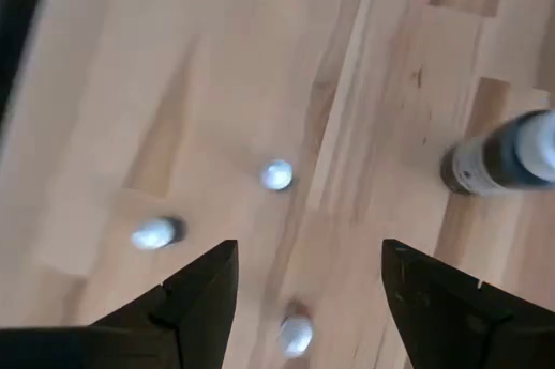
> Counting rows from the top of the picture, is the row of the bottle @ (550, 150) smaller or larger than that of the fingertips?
smaller
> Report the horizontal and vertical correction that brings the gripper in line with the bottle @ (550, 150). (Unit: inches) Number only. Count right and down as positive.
(+3.5, -1.0)
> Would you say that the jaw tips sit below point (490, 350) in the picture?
no
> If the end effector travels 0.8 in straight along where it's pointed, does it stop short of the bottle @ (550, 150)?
yes
